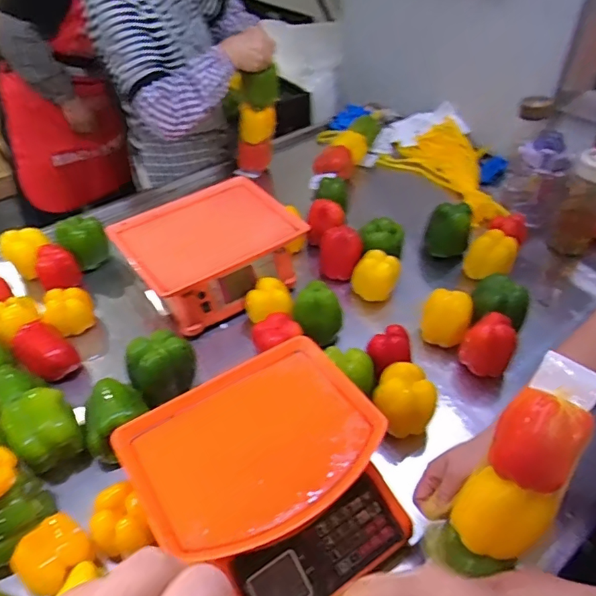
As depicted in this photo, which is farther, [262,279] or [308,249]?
[308,249]

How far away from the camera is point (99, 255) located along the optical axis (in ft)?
3.51

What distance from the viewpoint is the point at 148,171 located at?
139.5cm

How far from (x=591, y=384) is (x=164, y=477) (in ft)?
1.52

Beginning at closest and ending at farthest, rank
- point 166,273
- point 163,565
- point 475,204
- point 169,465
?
1. point 163,565
2. point 169,465
3. point 166,273
4. point 475,204

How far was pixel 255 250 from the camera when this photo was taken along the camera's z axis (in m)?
0.92

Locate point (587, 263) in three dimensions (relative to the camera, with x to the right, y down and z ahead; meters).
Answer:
(0.659, -0.078, 1.154)

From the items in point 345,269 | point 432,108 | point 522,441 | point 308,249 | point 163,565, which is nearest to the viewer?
point 163,565

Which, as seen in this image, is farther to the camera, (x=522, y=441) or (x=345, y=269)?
(x=345, y=269)

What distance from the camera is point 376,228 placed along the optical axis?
3.330 feet

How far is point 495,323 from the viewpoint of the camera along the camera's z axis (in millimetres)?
775

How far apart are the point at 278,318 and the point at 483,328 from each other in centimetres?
32.2

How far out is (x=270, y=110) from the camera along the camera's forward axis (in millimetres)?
1284

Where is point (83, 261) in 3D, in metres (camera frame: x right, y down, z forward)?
(-0.450, -0.075, 1.059)

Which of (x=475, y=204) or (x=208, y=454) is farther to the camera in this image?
(x=475, y=204)

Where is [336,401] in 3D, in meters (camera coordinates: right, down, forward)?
(0.050, 0.135, 0.660)

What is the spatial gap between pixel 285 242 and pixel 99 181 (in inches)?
49.63

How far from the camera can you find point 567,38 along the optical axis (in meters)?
1.18

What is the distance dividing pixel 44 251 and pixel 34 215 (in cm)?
99.2

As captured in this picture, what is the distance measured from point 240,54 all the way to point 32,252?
0.64 metres

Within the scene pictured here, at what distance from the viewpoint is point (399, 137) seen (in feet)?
5.24

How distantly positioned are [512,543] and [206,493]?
0.33 meters

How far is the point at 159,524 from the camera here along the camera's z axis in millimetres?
543
